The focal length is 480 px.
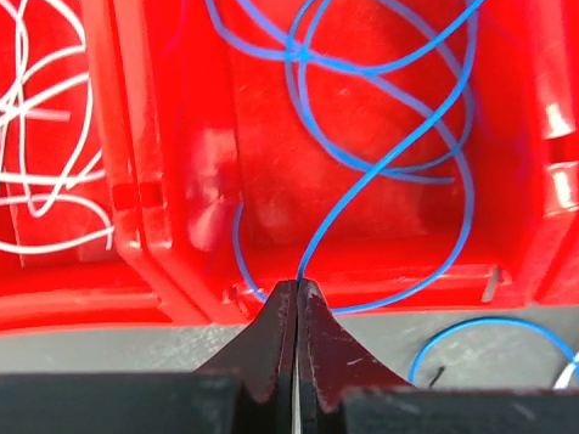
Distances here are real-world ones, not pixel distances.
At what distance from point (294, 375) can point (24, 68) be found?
0.214 metres

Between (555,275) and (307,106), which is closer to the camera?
(555,275)

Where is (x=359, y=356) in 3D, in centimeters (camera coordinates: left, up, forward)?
(-1.3, -2.6, 8.6)

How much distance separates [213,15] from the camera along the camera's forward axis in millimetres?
189

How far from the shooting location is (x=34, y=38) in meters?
0.223

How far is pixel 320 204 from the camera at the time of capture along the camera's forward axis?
0.208 meters

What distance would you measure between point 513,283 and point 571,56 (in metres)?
0.070

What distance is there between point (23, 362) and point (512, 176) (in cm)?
25.0

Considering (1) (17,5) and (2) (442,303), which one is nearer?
(2) (442,303)

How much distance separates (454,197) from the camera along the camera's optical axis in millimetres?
197

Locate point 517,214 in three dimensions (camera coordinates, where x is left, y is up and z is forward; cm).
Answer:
(-6.8, 0.1, 14.0)

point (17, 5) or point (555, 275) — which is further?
point (17, 5)

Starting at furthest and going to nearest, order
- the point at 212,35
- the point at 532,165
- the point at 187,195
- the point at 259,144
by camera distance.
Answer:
1. the point at 259,144
2. the point at 212,35
3. the point at 187,195
4. the point at 532,165

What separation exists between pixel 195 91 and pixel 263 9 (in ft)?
0.204

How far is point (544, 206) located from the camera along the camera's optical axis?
0.122 meters

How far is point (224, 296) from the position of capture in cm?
16.9

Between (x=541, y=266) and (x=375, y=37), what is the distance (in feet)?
0.370

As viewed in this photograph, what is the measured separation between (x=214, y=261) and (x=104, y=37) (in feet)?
0.256

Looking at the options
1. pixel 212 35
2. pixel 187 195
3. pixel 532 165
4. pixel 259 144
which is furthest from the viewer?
pixel 259 144

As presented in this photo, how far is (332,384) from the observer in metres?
0.071

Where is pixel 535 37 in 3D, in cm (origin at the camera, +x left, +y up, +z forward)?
(-6.2, 4.5, 11.9)

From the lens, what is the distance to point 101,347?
9.41 inches

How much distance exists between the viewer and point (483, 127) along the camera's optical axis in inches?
6.78
